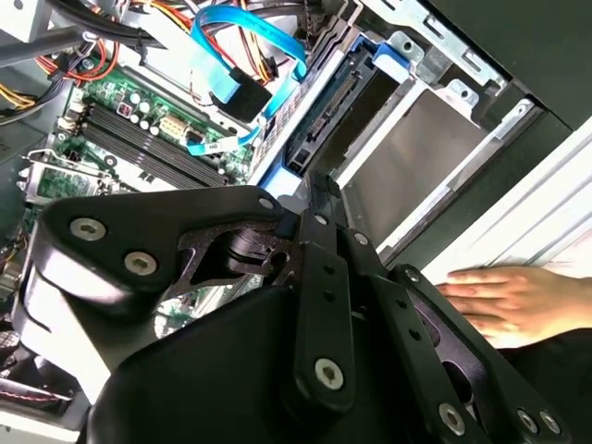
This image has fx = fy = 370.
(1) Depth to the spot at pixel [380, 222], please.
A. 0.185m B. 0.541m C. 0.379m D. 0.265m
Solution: D
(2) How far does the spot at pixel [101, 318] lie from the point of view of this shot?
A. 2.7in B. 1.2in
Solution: A
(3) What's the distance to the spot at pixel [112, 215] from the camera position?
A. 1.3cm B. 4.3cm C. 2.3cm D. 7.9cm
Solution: D
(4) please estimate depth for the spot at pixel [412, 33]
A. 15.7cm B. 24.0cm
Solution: A
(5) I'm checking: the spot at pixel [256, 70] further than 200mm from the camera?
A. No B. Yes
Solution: B
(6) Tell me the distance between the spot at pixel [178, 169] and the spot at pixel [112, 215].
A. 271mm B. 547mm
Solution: A
